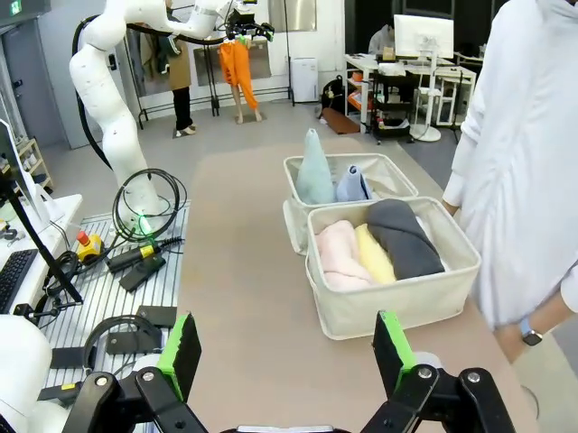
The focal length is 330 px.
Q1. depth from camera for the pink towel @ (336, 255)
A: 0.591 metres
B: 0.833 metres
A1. A

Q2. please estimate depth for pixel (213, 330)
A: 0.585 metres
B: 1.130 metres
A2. A

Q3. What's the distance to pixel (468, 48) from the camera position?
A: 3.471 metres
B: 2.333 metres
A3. A

